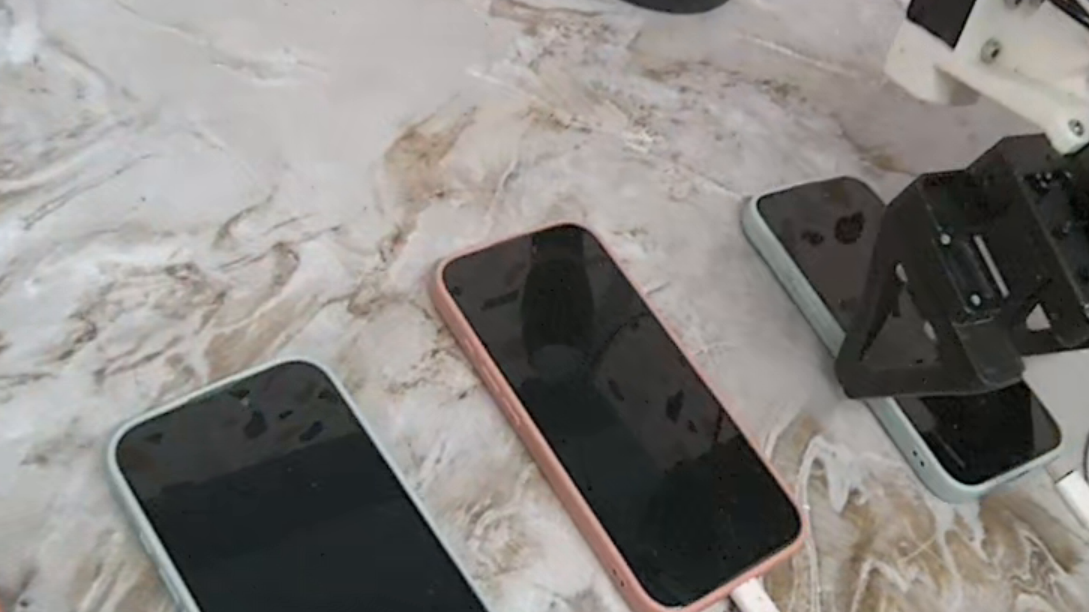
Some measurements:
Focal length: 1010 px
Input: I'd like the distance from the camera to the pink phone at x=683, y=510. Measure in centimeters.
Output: 33.0cm.
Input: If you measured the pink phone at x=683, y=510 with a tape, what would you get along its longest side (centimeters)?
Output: 14.2cm.
